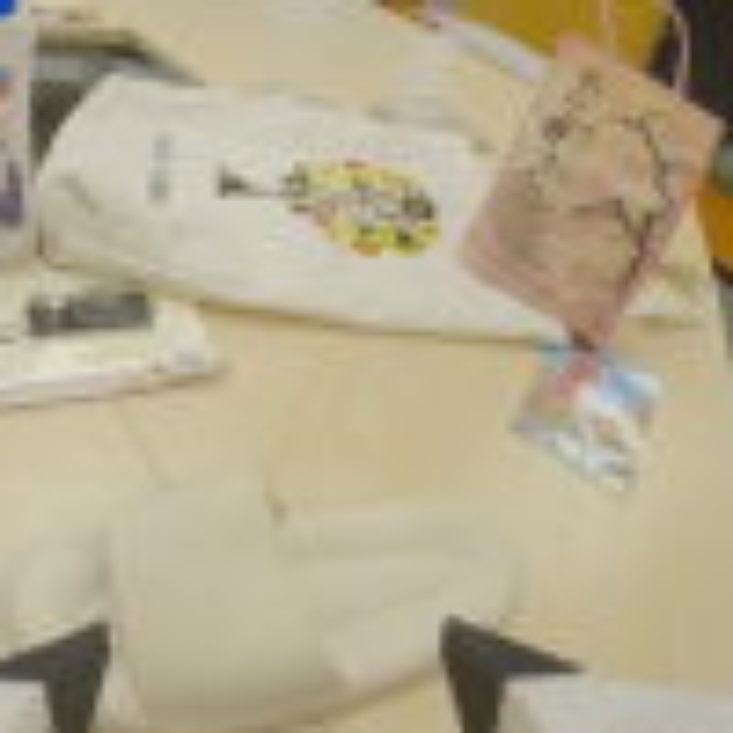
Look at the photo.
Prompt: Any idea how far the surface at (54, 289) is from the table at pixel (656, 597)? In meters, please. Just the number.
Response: 0.44

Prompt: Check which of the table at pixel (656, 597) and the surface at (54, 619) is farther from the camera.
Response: table at pixel (656, 597)

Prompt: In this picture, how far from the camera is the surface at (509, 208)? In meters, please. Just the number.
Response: 0.50

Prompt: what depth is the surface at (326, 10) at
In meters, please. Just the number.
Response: 1.07

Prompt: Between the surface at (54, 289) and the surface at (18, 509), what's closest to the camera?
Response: surface at (18, 509)

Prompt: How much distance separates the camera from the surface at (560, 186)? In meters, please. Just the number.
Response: 0.48

